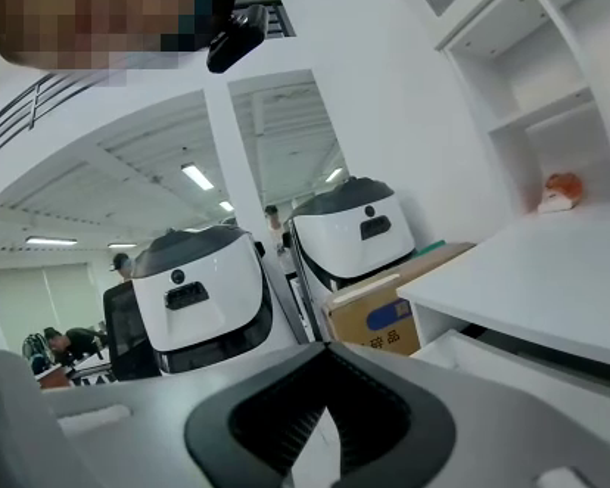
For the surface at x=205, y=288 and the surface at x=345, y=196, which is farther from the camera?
surface at x=345, y=196
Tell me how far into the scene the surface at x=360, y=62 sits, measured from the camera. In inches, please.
40.8
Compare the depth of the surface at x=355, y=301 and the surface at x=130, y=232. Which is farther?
surface at x=130, y=232
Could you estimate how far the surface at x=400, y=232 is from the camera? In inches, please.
37.7
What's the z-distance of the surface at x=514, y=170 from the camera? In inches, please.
15.5
